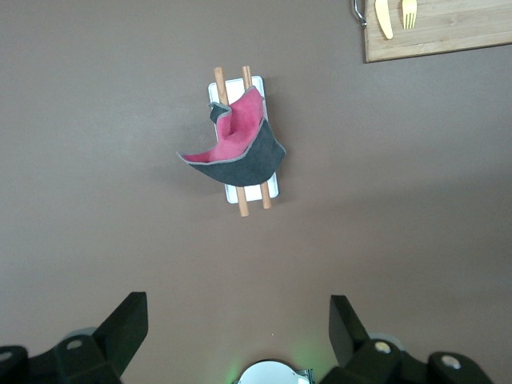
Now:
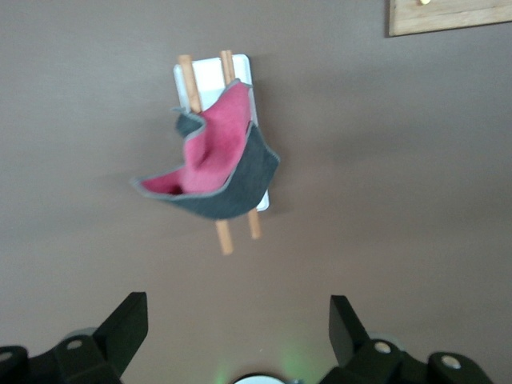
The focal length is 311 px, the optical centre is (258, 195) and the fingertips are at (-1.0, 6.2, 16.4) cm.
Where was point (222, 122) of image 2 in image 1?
[242, 112]
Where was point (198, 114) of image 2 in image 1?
[226, 105]
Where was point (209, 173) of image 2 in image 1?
[233, 142]
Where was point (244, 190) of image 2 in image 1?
[257, 162]
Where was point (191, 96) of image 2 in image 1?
[221, 94]
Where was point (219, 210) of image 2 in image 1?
[239, 177]
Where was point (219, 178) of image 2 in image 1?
[240, 147]
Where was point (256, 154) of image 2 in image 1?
[267, 139]
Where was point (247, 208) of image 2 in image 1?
[260, 179]
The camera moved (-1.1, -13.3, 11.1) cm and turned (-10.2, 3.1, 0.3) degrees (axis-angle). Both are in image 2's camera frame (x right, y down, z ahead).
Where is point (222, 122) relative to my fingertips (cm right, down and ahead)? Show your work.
Same point in image 1: (242, 112)
Lens distortion: small
With the camera's turn undone = (242, 112) rotated by (10.2, -3.1, -0.3) degrees = (223, 49)
Disparity in y = 49 - 122 = -73 px
Pixels from centre = 49 - 195 = -146 px
Depth = (focal length * move down - pixels from centre * move ahead) / disparity = (311 * (-13.3) - (-146) * 11.1) / (-73) = (-4136.3 - (-1620.6)) / (-73) = -2515.7 / (-73) = 34.5 cm
Right of the camera = (x - centre x) * depth / focal length = (222 - 258) * 34.5 / 311 = -4.0 cm
Down from the camera = (y - centre y) * depth / focal length = (122 - 195) * 34.5 / 311 = -8.1 cm
From the fingertips = (right, down, depth) - fingertips = (-4.0, -8.1, 34.5) - (-1.0, 6.2, 16.4) = (-3.0, -14.3, 18.1) cm
Between the fingers? no
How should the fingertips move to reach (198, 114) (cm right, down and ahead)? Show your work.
Same point in image 1: (226, 105)
Lens distortion: small
With the camera's turn undone = (226, 105) rotated by (10.2, -3.1, -0.3) degrees = (205, 40)
Disparity in y = 40 - 114 = -74 px
Pixels from centre = 40 - 195 = -155 px
Depth = (focal length * move down - pixels from centre * move ahead) / disparity = (311 * (-13.3) - (-155) * 11.1) / (-74) = (-4136.3 - (-1720.5)) / (-74) = -2415.8 / (-74) = 32.6 cm
Right of the camera = (x - centre x) * depth / focal length = (198 - 258) * 32.6 / 311 = -6.3 cm
Down from the camera = (y - centre y) * depth / focal length = (114 - 195) * 32.6 / 311 = -8.5 cm
From the fingertips = (right, down, depth) - fingertips = (-6.3, -8.5, 32.6) - (-1.0, 6.2, 16.4) = (-5.3, -14.7, 16.2) cm
Between the fingers? no
